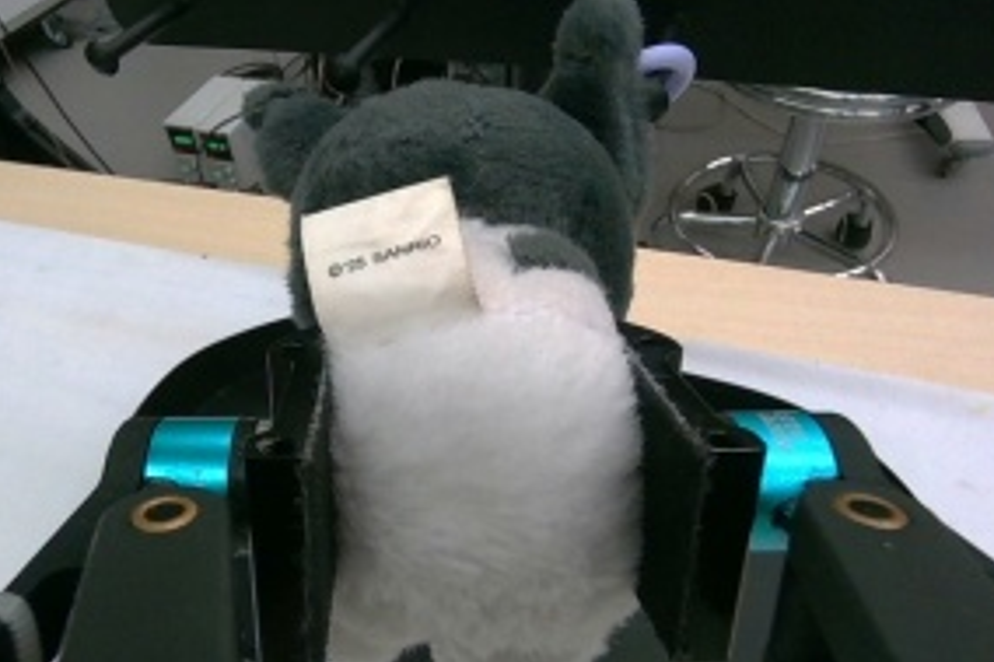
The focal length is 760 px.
<question>Could you tell me the width of the white tag? (in cm) Round it. Answer in a sentence.</question>
<answer>It's about 2 cm across.</answer>
<question>The grey-and-white plush toy is how far from the camera? (in cm) Round it. Answer in a sentence.</question>
<answer>It's about 9 cm away.</answer>
